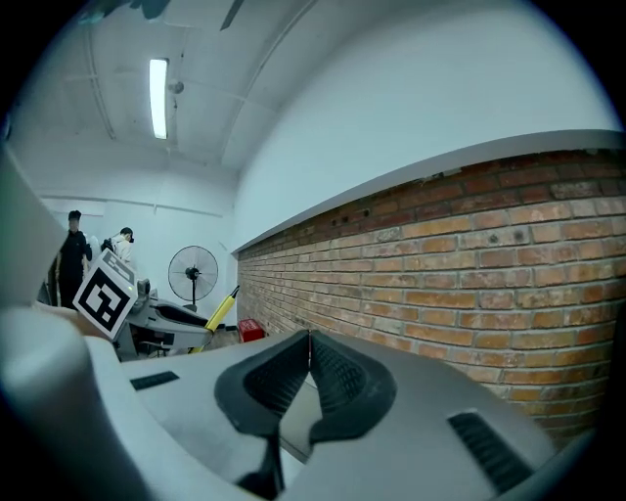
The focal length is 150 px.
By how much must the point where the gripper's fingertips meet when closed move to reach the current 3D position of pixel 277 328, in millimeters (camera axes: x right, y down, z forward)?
(-292, 563, 1004)

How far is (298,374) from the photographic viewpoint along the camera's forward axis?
0.091m

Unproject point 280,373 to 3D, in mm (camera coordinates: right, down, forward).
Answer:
(-20, 73, 74)

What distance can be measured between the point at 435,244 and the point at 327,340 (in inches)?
19.64

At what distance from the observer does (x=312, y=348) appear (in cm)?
9.8

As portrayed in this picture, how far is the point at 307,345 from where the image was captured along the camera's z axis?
101mm

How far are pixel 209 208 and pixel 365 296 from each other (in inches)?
110.19

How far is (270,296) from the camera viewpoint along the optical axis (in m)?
1.256

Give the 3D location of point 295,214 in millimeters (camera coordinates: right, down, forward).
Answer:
(-99, -207, 788)

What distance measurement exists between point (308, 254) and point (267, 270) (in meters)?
0.627

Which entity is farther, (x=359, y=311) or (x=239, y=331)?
(x=239, y=331)

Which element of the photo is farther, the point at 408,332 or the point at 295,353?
the point at 408,332

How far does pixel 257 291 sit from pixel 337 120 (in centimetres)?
158.7

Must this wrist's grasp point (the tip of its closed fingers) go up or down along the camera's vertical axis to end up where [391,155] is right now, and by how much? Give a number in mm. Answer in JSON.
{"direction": "up", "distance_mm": 367}

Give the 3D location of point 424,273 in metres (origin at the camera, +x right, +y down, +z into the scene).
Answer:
(0.364, 0.068, 0.416)

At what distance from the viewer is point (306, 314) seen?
0.850m

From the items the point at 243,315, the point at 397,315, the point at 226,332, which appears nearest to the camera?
the point at 397,315

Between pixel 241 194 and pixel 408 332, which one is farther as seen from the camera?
pixel 241 194

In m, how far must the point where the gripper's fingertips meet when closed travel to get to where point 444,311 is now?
0.493

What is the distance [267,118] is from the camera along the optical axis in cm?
151.9

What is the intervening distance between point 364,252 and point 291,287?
585 mm

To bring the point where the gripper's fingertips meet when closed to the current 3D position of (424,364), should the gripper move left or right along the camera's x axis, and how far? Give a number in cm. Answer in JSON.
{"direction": "right", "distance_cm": 6.5}

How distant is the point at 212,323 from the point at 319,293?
2.080 ft

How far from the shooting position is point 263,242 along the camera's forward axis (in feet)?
4.866

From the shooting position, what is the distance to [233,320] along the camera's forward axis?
7.303ft

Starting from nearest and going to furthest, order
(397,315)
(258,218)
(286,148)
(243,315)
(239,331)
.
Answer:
(397,315), (286,148), (258,218), (239,331), (243,315)

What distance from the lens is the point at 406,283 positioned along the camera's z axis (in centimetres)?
46.1
